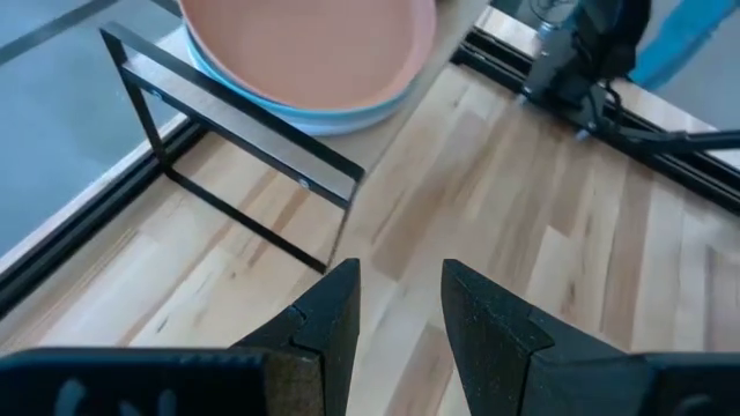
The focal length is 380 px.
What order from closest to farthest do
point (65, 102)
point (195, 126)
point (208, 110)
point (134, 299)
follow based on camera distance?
point (208, 110), point (134, 299), point (195, 126), point (65, 102)

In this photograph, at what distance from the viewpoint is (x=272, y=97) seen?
0.240 meters

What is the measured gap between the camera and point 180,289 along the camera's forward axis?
0.351m

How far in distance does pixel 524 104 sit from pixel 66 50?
1.778 metres

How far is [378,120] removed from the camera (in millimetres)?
287

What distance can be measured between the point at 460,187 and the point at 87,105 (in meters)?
1.523

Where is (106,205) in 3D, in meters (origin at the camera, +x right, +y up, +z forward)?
(-0.256, 0.006, 0.357)

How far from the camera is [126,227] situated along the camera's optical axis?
366 millimetres

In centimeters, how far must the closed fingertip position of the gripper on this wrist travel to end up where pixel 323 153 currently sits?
14.3

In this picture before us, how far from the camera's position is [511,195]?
1.612 feet

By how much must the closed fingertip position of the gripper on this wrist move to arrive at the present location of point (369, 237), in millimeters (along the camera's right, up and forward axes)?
(-14, -10, 309)

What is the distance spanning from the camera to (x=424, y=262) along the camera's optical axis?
0.418 m

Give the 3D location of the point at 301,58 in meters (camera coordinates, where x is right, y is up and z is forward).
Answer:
(-0.051, 0.110, 0.268)

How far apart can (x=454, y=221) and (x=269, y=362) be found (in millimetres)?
433

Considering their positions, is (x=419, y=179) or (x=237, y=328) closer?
(x=237, y=328)

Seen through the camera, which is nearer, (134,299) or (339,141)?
(339,141)

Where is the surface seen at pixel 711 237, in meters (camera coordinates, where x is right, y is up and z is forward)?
(0.490, -0.038, 0.535)

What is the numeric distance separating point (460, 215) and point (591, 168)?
0.244 meters

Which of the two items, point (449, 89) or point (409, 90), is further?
point (449, 89)

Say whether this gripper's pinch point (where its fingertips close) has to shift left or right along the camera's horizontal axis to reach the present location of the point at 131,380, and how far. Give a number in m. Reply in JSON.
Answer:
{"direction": "left", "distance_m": 0.033}

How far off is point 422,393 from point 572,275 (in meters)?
0.239

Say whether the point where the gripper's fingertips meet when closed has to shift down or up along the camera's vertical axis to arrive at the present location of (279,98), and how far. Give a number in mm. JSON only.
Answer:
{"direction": "up", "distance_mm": 94}

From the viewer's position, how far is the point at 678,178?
0.571m

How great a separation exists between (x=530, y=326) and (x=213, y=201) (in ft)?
1.268

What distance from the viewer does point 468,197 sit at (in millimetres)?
475

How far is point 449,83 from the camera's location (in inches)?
22.48

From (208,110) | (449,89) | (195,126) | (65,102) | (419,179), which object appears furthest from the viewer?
(65,102)
